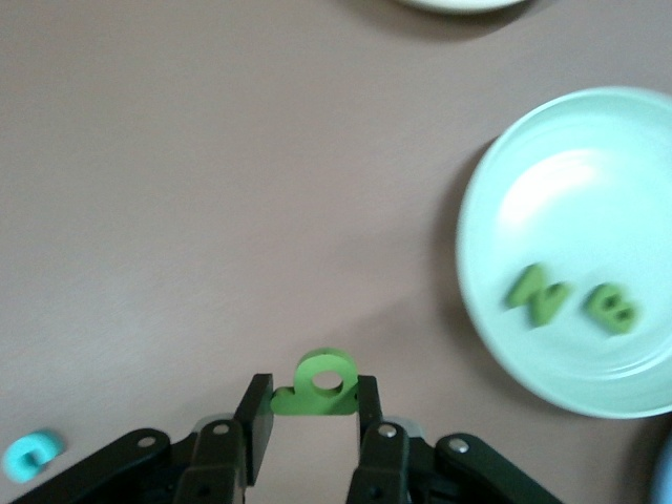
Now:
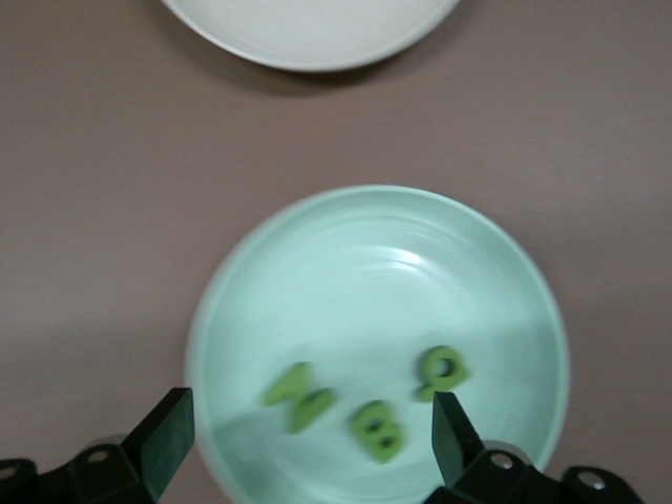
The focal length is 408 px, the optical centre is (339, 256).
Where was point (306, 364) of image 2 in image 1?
[537, 265]
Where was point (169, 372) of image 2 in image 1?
[423, 297]
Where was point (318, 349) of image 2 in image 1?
[545, 250]
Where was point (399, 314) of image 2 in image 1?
[603, 208]
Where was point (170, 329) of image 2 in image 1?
[415, 259]
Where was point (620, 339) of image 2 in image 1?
out of view
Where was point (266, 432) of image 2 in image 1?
[519, 328]
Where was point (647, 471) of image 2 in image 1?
out of view
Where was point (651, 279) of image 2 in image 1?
out of view
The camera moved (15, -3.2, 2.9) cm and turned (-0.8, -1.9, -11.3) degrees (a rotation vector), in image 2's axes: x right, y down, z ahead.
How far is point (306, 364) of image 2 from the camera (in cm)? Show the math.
In image 1: (537, 265)
Lens distortion: small
Corrected for the turn = (537, 265) rotated by (0.8, 1.9, 11.3) degrees = (549, 300)
Shift in x = 549 − 306 = 243 px
Pixels from centre = 549 − 339 = 210 px
Depth = (focal length × move right − pixels from centre × move ahead) ÷ shift = (408 × 15 − 210 × 2.9) ÷ 243 = (6120 − 609) ÷ 243 = 5511 ÷ 243 = 22.7 cm
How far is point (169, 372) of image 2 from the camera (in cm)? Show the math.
In image 1: (423, 297)
Lens distortion: small
Corrected for the turn = (423, 297) rotated by (0.8, 1.9, 11.3) degrees = (428, 309)
Shift in x = 428 − 169 = 259 px
Pixels from centre = 428 − 339 = 89 px
Depth = (focal length × move right − pixels from centre × move ahead) ÷ shift = (408 × 15 − 89 × 2.9) ÷ 259 = (6120 − 258.1) ÷ 259 = 5861.9 ÷ 259 = 22.6 cm
